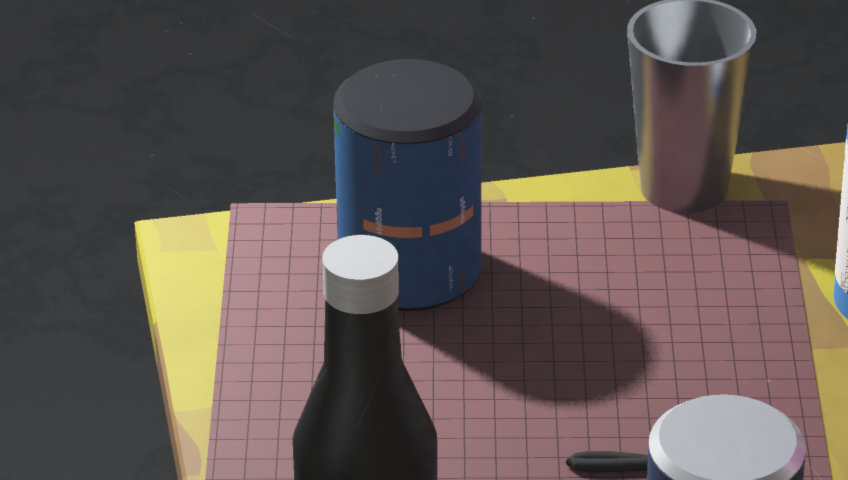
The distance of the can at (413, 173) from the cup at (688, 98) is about 0.16 m.
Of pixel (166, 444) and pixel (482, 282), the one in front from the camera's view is pixel (482, 282).
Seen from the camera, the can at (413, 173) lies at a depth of 1.55 m.
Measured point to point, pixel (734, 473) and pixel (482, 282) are 0.34 m apart.
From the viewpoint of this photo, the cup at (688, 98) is 1.62 m away.
